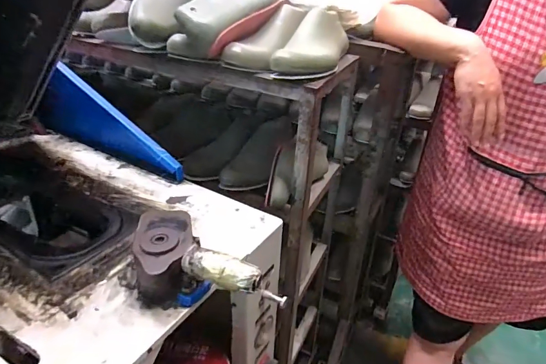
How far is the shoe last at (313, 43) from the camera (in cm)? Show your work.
Endpoints: (335, 11), (279, 77)
Actual span ≈ 15.1 cm
Apparent span = sqrt((335 - 279)^2 + (77 - 11)^2) = 87 px
Focal length ≈ 380 px
Distance = focal length * actual span / apparent span = 380 * 15.1 / 87 = 66.0 cm
